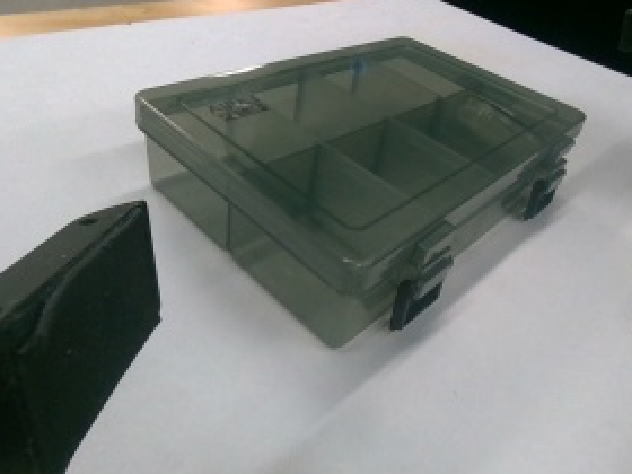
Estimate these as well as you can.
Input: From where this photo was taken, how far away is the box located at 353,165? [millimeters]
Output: 201 millimeters.
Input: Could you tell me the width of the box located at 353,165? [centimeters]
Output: 19.0 centimeters.
